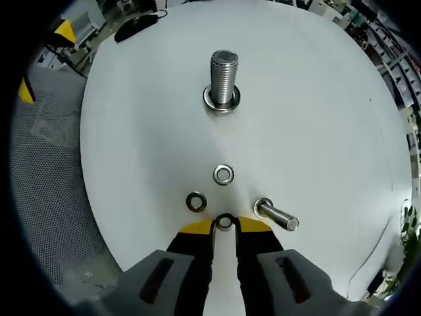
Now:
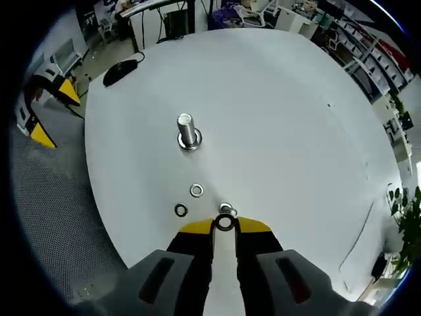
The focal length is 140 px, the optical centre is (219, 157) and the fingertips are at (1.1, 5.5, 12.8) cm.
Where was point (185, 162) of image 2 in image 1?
[210, 131]
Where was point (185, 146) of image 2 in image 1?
[213, 106]
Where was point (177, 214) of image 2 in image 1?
[191, 208]
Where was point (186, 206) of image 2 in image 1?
[204, 197]
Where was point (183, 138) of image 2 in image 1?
[212, 93]
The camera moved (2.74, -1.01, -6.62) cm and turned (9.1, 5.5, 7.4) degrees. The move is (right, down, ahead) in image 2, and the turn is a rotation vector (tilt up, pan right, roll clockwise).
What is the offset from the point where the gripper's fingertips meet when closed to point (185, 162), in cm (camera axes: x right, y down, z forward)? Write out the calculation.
In image 1: (210, 131)
Lens distortion: too large to triangulate
Depth by eye ≈ 20.4 cm
Right of the camera ≈ -5.2 cm
Down from the camera ≈ 0.8 cm
From the fingertips = (right, down, depth) - fingertips = (-5.2, 0.8, 20.4) - (1.1, 5.5, 12.8) = (-6.3, -4.7, 7.6) cm
Between the fingers? no
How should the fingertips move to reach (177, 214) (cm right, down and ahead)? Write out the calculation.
In image 1: (191, 208)
Lens distortion: too large to triangulate
Depth by eye ≈ 17.9 cm
Right of the camera ≈ -5.9 cm
Down from the camera ≈ 8.1 cm
From the fingertips = (right, down, depth) - fingertips = (-5.9, 8.1, 17.9) - (1.1, 5.5, 12.8) = (-7.0, 2.6, 5.1) cm
Between the fingers? no
